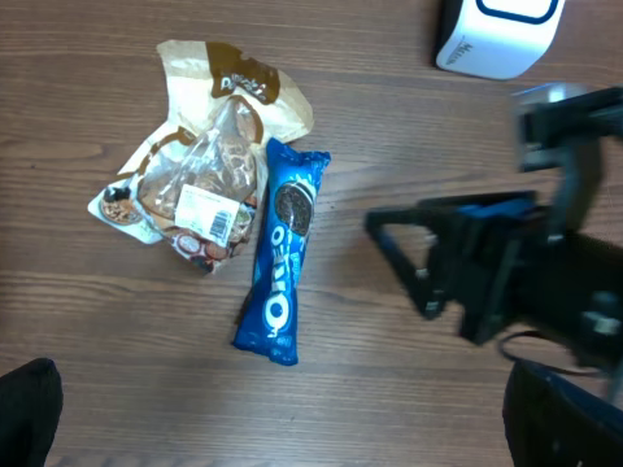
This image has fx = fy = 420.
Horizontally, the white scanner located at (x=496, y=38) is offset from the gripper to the right.
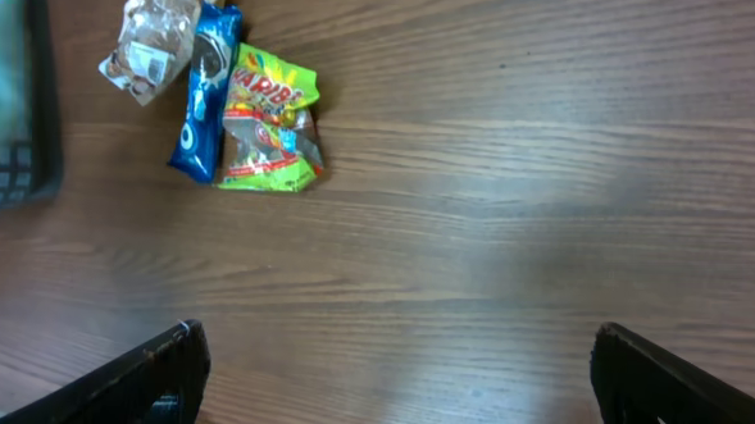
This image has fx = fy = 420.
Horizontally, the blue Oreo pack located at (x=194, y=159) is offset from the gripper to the left.
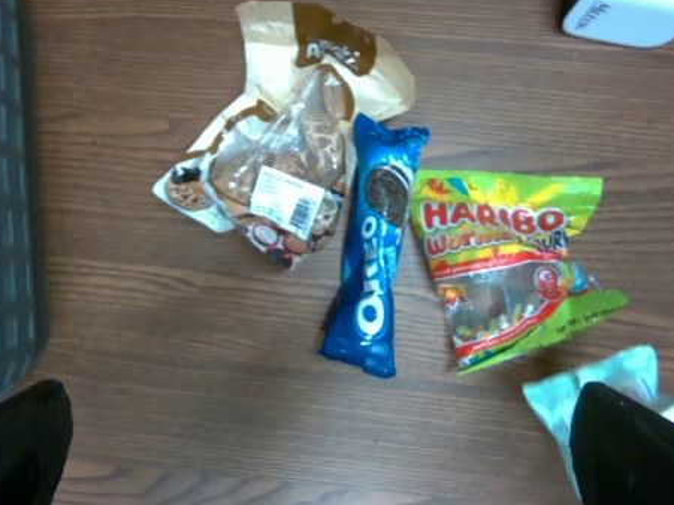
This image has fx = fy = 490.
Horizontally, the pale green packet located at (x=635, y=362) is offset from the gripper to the right.
